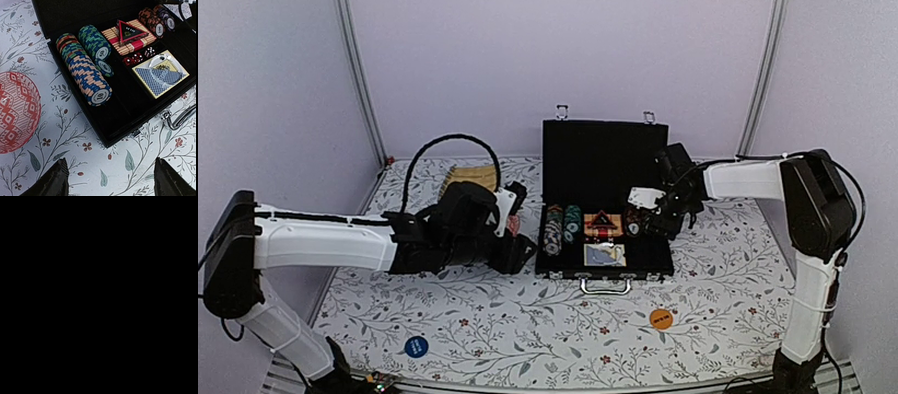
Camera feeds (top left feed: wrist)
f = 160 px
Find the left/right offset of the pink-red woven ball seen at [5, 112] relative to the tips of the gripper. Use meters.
0.171 to the left
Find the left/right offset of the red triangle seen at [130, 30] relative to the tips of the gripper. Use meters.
0.036 to the right
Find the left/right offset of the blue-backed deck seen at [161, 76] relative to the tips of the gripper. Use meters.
0.083 to the right
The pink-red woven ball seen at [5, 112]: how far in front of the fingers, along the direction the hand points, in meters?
0.115
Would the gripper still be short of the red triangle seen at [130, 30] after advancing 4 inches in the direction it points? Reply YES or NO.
YES
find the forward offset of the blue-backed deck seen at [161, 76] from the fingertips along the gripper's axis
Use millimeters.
175
